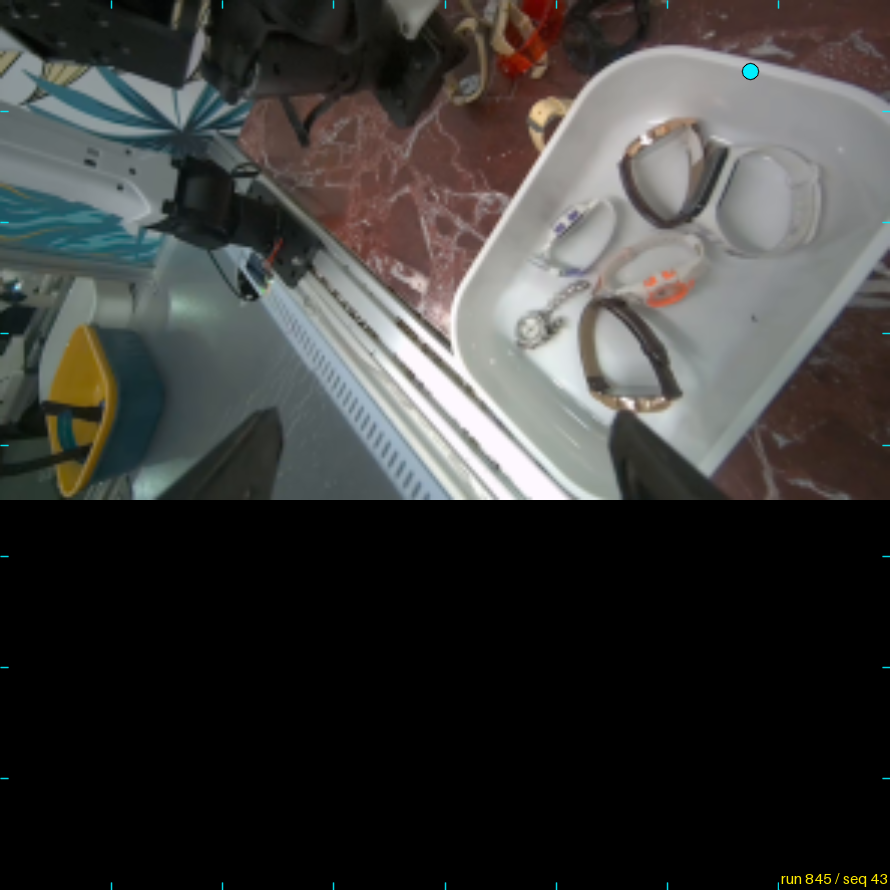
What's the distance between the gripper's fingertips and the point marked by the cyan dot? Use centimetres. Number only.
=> 24.0
